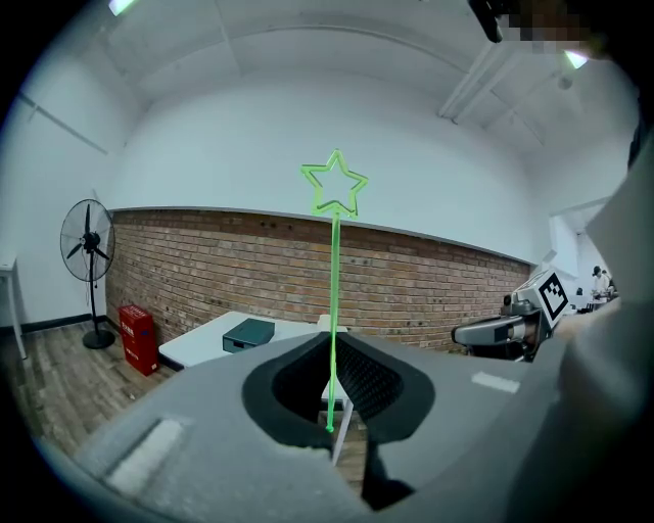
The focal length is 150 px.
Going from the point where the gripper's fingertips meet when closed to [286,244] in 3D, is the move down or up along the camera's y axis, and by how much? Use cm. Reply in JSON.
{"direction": "up", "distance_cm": 15.4}

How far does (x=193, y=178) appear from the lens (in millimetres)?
845

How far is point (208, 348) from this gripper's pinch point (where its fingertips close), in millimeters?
697

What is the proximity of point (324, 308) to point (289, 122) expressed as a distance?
1.38 metres

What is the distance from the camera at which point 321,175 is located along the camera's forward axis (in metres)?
0.89

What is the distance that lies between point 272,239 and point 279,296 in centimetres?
38.8

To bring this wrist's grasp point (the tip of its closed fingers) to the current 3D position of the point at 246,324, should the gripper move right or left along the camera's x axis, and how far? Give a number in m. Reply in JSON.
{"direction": "left", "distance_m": 0.404}

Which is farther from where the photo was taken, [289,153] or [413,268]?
[413,268]

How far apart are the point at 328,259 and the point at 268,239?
43.1 centimetres

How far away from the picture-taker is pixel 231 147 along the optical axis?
870 millimetres

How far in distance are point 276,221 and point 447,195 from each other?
1.27 m

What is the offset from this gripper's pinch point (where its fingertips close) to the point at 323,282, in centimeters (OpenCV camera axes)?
(-3.8, 9.7, 89.7)

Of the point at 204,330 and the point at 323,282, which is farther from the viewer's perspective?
the point at 323,282

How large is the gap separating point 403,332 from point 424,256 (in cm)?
59.2

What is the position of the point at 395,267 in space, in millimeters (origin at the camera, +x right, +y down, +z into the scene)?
(483, 53, 1042)

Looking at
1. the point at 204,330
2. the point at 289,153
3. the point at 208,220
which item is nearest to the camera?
the point at 204,330

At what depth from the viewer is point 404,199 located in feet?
3.02

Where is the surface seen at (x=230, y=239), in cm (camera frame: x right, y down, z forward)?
(-69.2, -14.4, 98.5)

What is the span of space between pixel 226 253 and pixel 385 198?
114.4 centimetres

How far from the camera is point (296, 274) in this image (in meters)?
1.00

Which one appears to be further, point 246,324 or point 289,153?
point 289,153

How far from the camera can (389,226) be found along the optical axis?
2.977 ft

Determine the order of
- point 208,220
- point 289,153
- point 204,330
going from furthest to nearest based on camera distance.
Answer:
point 208,220, point 289,153, point 204,330

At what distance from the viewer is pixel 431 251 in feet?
3.50

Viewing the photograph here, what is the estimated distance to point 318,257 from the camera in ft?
3.33

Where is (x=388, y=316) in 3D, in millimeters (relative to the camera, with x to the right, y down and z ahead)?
(433, 403, 1020)

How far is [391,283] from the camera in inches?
40.70
